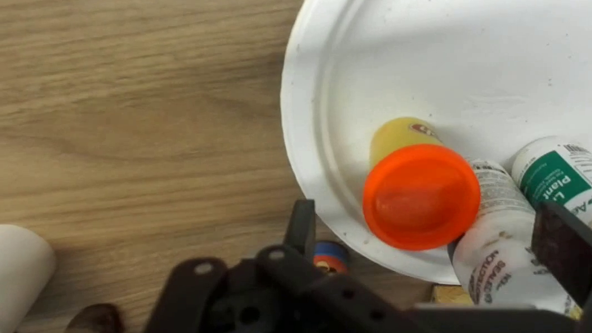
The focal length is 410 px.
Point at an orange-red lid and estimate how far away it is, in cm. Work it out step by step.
Pixel: (422, 191)
Endpoints: (363, 197), (480, 197)
Size in pixels = 480 - 363 = 117 px
True size ≈ 4.9 cm
Depth = focal length * true size / size in pixels = 410 * 4.9 / 117 = 17.2 cm
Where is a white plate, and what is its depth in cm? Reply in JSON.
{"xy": [516, 47], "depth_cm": 19.9}
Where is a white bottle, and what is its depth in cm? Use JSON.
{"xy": [561, 175], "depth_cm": 19.1}
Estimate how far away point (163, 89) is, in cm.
20.6
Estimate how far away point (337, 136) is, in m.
0.207
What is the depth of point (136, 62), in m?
0.199
